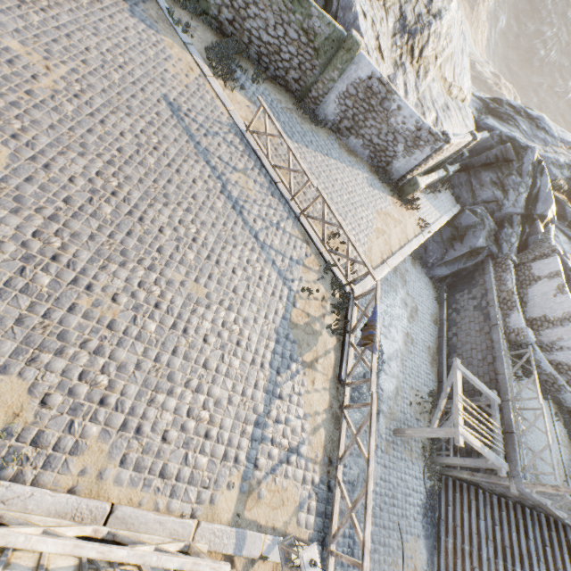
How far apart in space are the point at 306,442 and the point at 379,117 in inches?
531

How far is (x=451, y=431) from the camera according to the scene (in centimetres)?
1088

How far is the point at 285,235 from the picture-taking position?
9.21 meters

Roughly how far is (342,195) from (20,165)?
10.1 m

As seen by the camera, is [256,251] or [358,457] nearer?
[256,251]

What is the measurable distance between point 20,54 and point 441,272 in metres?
22.4

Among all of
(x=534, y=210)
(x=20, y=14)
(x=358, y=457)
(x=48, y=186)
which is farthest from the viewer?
(x=534, y=210)

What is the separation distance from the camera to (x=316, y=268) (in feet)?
30.8

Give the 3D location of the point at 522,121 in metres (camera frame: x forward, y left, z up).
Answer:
(24.39, -20.24, 13.99)

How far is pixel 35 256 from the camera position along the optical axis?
524cm

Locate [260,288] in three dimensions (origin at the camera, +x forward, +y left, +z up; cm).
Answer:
(781, 67, -9)

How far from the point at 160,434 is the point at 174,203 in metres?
5.29

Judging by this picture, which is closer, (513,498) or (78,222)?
(78,222)

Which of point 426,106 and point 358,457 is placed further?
point 426,106

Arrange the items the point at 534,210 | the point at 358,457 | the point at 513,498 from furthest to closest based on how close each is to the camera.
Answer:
the point at 534,210 > the point at 513,498 > the point at 358,457

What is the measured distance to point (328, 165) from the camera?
12.5 metres

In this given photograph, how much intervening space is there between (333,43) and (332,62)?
0.58 metres

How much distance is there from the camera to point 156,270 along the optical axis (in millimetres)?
6395

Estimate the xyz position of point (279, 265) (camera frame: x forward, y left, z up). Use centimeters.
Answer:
(854, 17, 60)

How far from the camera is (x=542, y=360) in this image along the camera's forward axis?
1526 cm

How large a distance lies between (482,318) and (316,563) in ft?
58.7

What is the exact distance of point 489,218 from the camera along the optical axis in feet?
62.5

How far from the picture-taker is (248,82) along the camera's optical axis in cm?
1152
